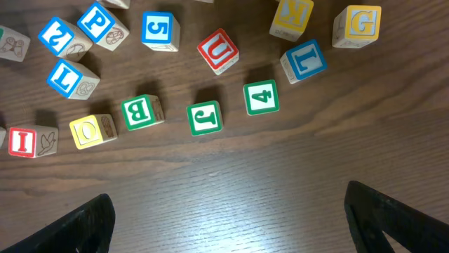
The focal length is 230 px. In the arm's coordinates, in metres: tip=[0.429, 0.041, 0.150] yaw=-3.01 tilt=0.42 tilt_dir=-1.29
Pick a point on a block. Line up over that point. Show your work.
Block: pixel (358, 21)
Where the gripper would land: (232, 155)
Gap right in the picture: about 0.116 m
Gap up in the picture: about 0.129 m
Picture right, in the arm's axes = (cos(yaw), sin(yaw)) = (cos(-3.01), sin(-3.01)) = (-0.991, -0.131)
Picture up, in the arm's axes = (-sin(yaw), cos(yaw)) = (0.131, -0.991)
Move = gap right * picture right + gap up * picture up = 0.116 * (-0.991, -0.131) + 0.129 * (0.131, -0.991) = (-0.098, -0.143) m
New position = tip + move = (0.429, 0.041) + (-0.098, -0.143) = (0.331, -0.102) m
Distance to move = sqrt((-0.098)^2 + (-0.143)^2) = 0.173 m
Lined up already (within 0.02 m)? 0.173 >= 0.02, so no
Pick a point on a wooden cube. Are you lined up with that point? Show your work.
Wooden cube: pixel (92, 128)
Where the gripper would land: (232, 155)
Gap right in the picture: about -0.140 m
Gap up in the picture: about 0.030 m
Picture right, in the arm's axes = (cos(yaw), sin(yaw)) = (cos(-3.01), sin(-3.01)) = (-0.991, -0.131)
Picture up, in the arm's axes = (-sin(yaw), cos(yaw)) = (0.131, -0.991)
Move = gap right * picture right + gap up * picture up = -0.140 * (-0.991, -0.131) + 0.030 * (0.131, -0.991) = (0.143, -0.011) m
New position = tip + move = (0.429, 0.041) + (0.143, -0.011) = (0.572, 0.030) m
Distance to move = sqrt(0.143^2 + (-0.011)^2) = 0.143 m
Lined up (within 0.02 m)? 0.143 >= 0.02, so no
